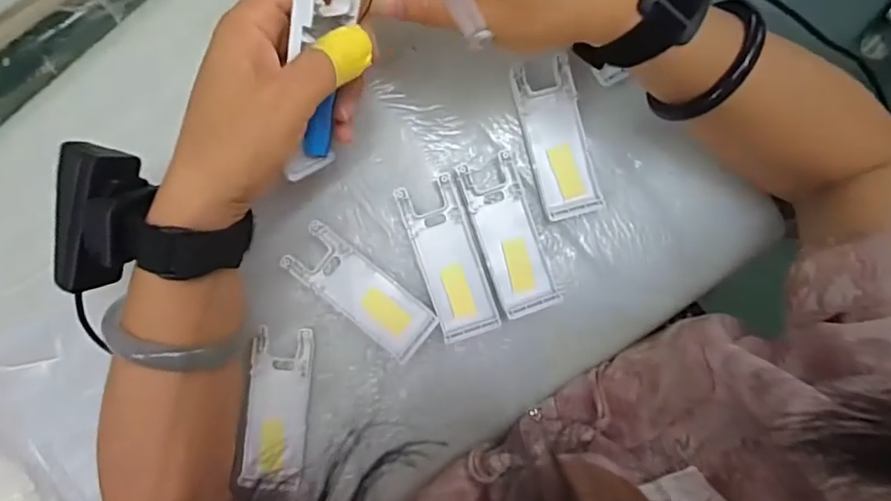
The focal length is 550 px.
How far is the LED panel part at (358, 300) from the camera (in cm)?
36.3
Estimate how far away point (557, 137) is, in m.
0.356
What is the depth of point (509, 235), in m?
0.355
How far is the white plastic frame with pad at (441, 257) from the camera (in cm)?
35.9
